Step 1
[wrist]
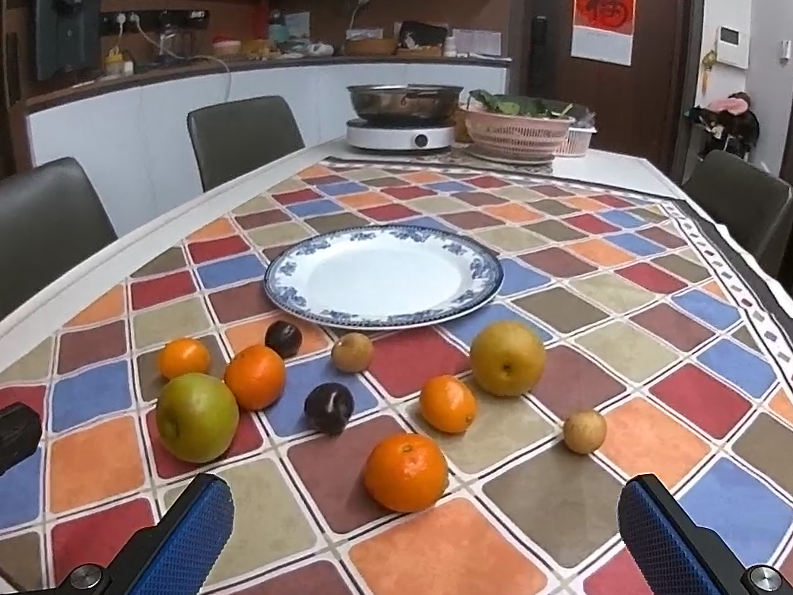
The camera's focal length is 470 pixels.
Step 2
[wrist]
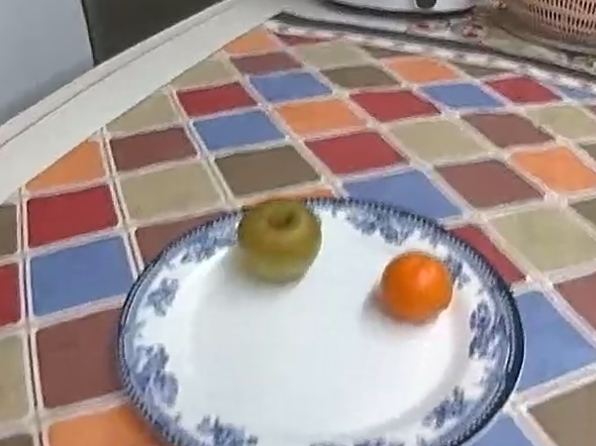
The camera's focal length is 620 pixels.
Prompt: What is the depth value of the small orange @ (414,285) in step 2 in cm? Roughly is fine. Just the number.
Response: 33

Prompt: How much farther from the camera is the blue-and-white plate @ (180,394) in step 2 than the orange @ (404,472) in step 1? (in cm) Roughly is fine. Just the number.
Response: 9

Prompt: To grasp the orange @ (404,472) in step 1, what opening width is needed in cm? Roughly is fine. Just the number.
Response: 4

